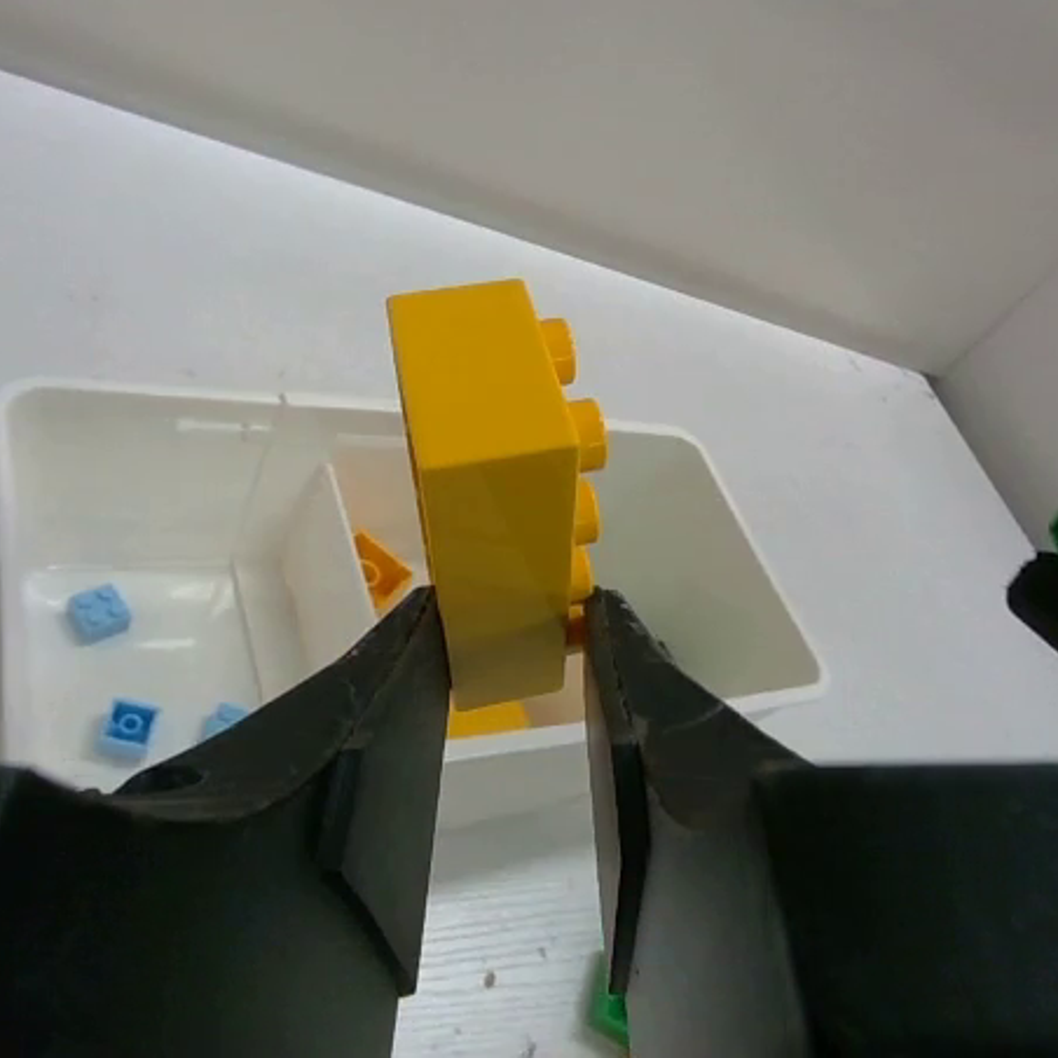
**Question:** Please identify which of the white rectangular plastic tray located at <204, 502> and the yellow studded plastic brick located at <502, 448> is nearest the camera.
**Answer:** The yellow studded plastic brick.

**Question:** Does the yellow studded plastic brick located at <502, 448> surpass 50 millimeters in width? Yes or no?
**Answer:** No.

